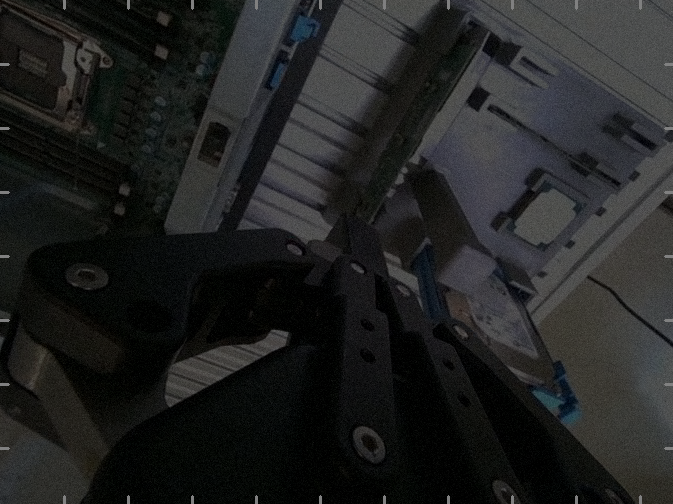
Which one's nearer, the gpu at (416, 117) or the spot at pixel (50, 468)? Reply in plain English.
The gpu at (416, 117), by the look of it.
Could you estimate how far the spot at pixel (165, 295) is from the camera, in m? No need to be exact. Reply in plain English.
The depth is 0.07 m.
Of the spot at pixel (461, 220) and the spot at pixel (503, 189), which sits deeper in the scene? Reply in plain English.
My answer is the spot at pixel (503, 189).
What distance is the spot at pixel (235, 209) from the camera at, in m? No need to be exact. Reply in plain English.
The camera is 0.36 m from the spot at pixel (235, 209).
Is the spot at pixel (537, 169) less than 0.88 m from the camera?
Yep.
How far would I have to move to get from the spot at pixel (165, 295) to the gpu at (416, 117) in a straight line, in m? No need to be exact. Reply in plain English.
My estimate is 0.26 m.
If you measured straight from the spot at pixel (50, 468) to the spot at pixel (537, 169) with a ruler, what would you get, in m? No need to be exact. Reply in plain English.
Roughly 1.37 m in a straight line.
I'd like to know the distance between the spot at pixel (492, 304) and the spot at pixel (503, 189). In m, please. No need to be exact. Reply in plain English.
Around 0.10 m.
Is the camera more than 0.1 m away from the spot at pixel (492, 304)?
Yep.
